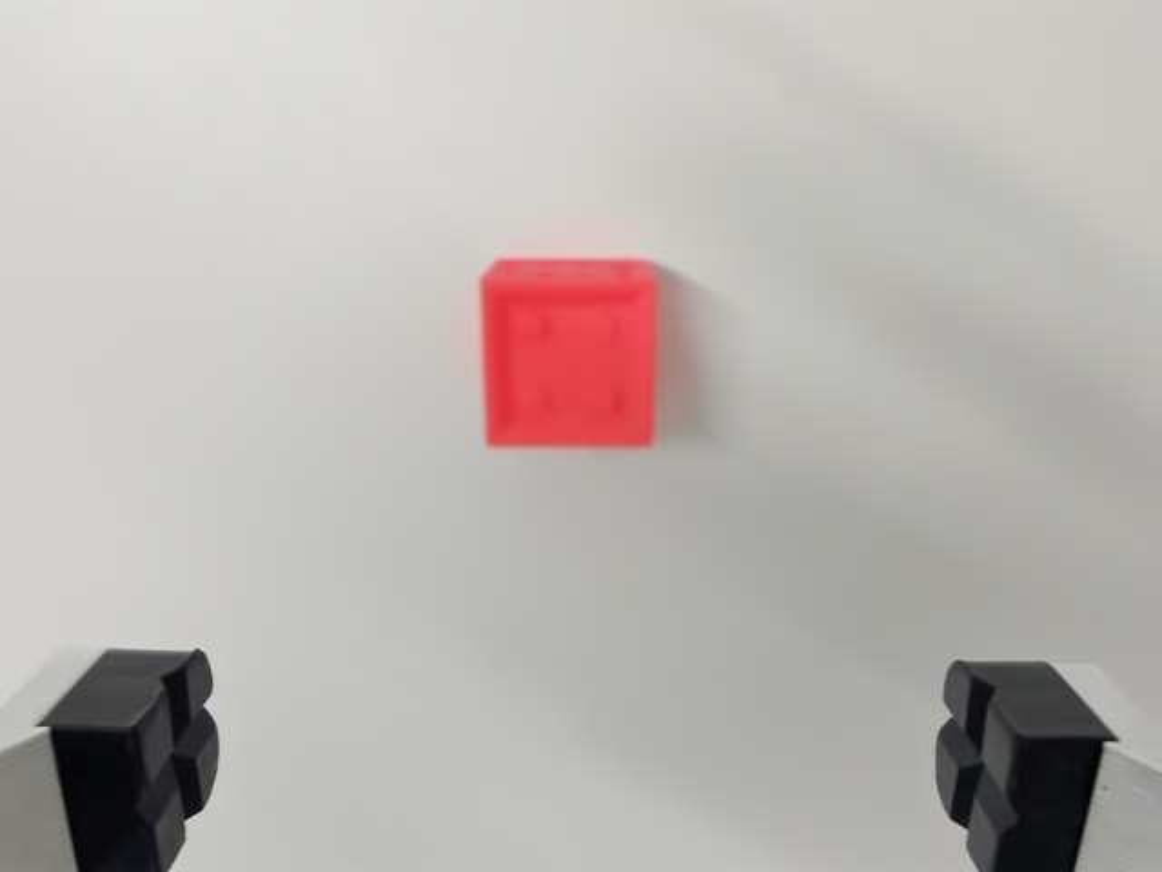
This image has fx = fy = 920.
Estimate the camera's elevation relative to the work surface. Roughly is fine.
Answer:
The camera is at 32 cm.
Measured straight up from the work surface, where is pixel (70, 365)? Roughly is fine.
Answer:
It's 0 cm up.
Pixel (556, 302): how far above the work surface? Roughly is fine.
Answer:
Its height is 5 cm.
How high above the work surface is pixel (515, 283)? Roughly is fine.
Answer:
Its height is 5 cm.
